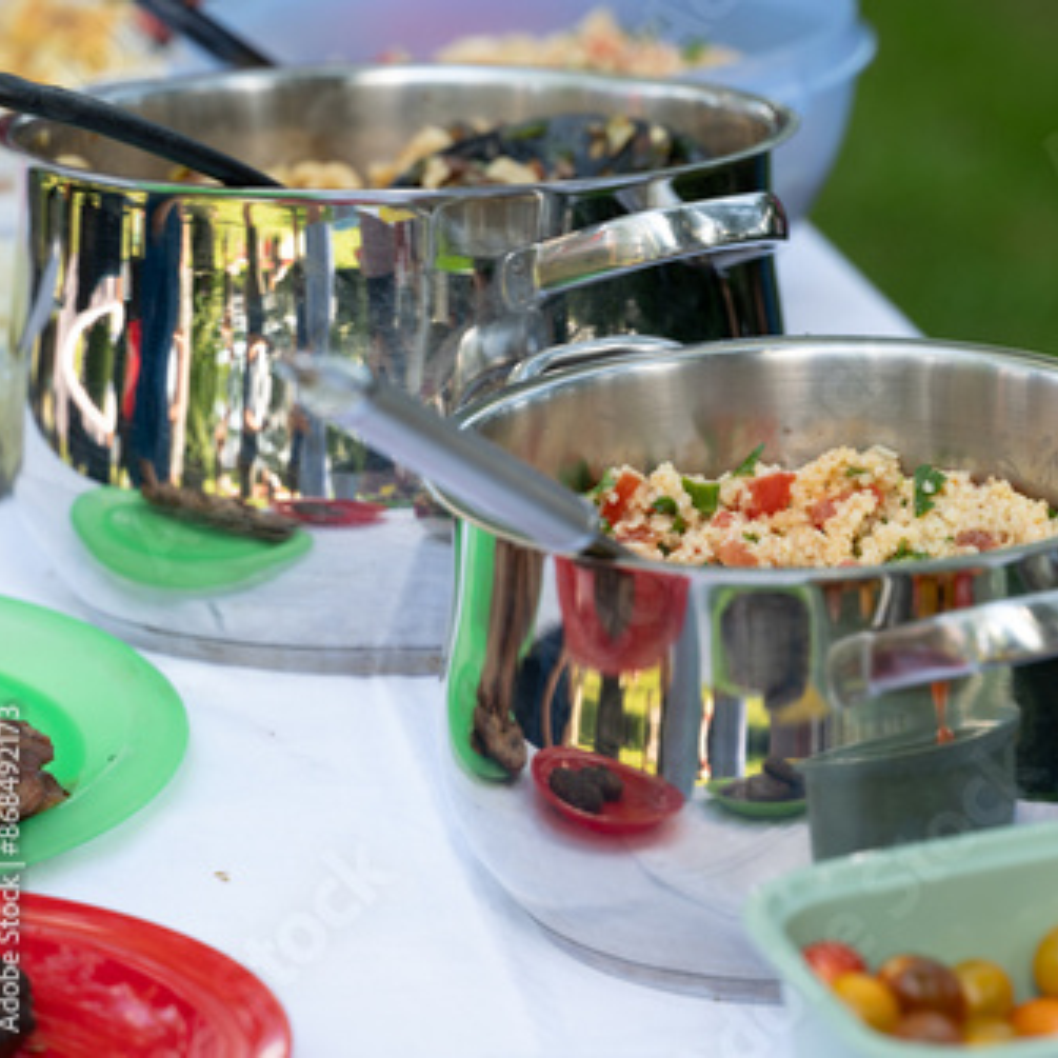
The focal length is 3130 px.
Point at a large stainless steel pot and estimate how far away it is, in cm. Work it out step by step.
Pixel: (342, 288)
Edge pixels: (20, 484), (791, 118)
Span in the image = √((791 - 20)² + (484 - 118)²) = 853 px
Real span ≈ 29.7 cm
Depth = focal length × real span / span in the image = 3130 × 29.7 / 853 = 109.0 cm
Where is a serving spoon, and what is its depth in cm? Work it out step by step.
Pixel: (450, 456)
Edge pixels: (279, 361), (623, 557)
Span in the image = √((623 - 279)² + (557 - 361)²) = 396 px
Real span ≈ 10.2 cm
Depth = focal length × real span / span in the image = 3130 × 10.2 / 396 = 80.6 cm
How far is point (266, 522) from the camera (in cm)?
108.8
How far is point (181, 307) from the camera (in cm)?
108.3
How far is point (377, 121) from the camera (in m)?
1.356
